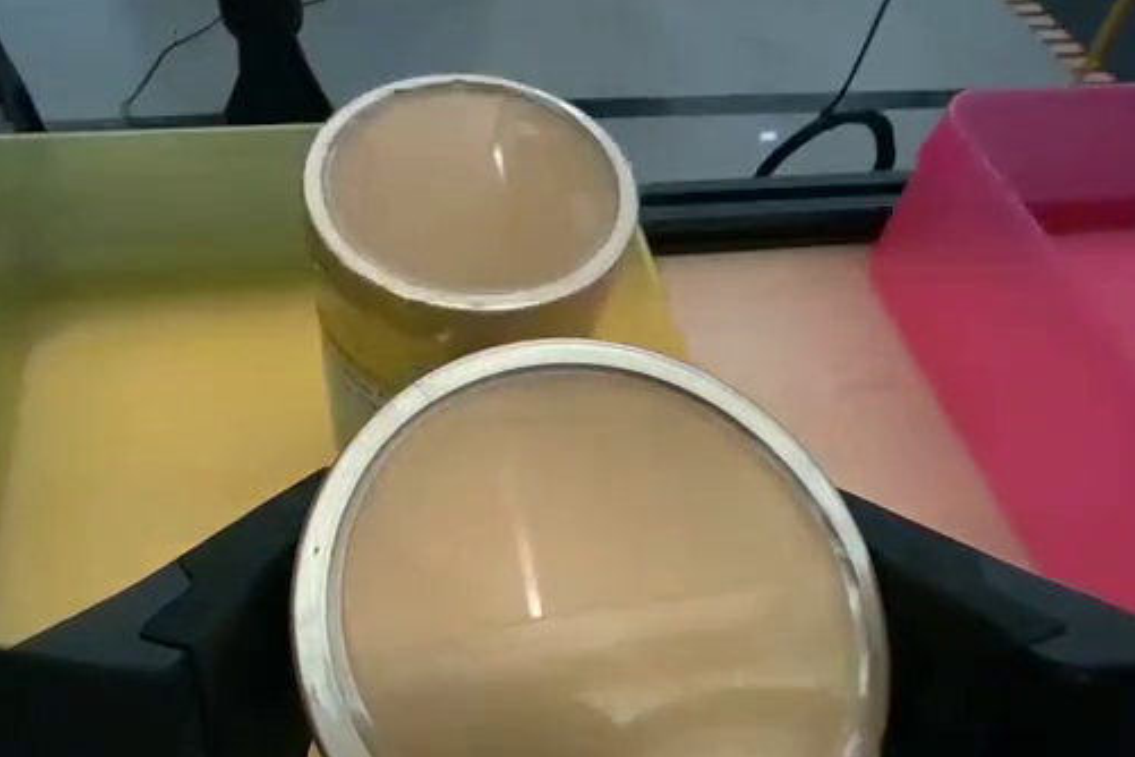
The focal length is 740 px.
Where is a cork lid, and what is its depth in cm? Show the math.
Pixel: (599, 608)
Edges: (336, 571), (848, 571)
Size in the image = 848 − 336 = 512 px
Actual size ≈ 5.3 cm
Distance from the camera = focal length × actual size / size in the image = 740 × 5.3 / 512 = 7.7 cm
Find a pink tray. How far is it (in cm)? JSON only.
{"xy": [1034, 252], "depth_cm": 20.4}
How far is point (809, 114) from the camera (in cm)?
176.1
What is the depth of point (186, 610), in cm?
6.3
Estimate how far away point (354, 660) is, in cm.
7.2
